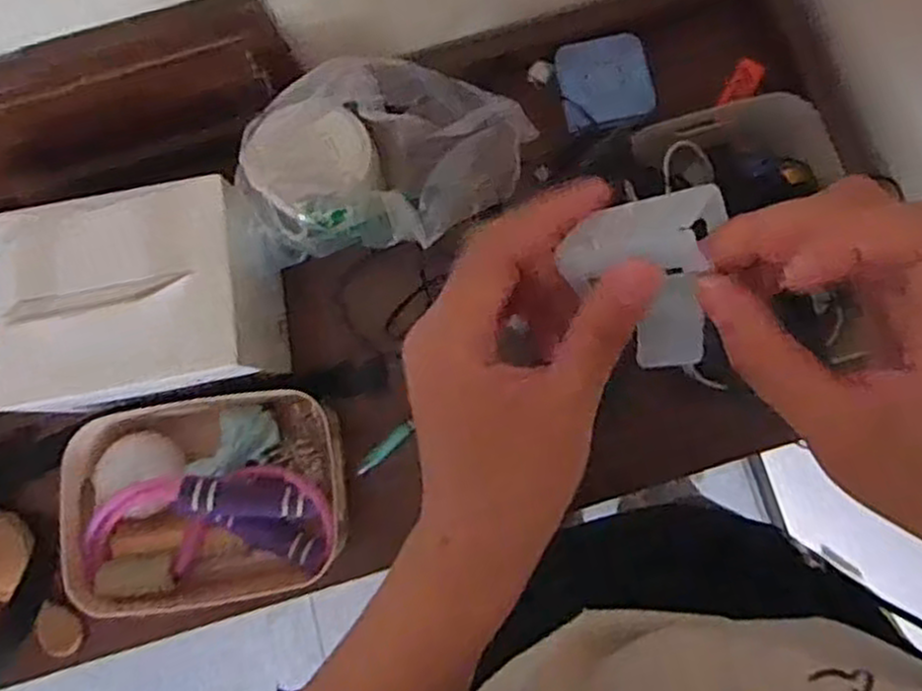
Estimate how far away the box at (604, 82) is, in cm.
68.5
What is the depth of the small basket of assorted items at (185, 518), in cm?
58.7
